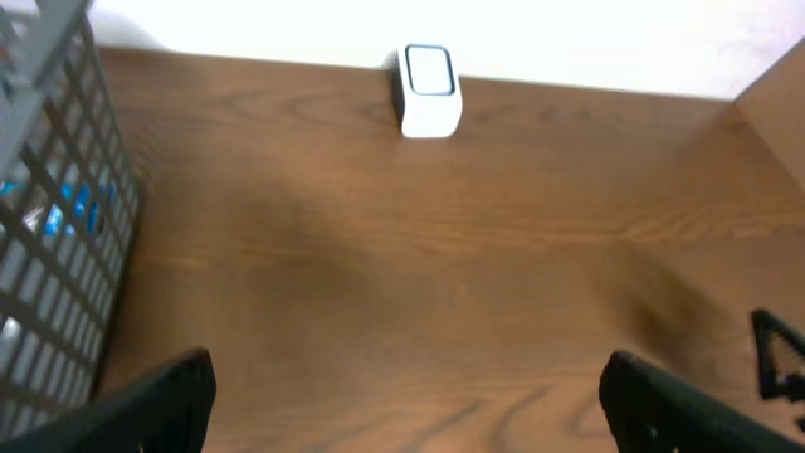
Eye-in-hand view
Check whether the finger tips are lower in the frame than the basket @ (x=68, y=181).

yes

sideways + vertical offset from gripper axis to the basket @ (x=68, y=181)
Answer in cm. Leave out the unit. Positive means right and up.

(-23.7, -2.5)

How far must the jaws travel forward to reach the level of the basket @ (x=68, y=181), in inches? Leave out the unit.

7.8

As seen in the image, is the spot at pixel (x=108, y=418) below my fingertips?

yes

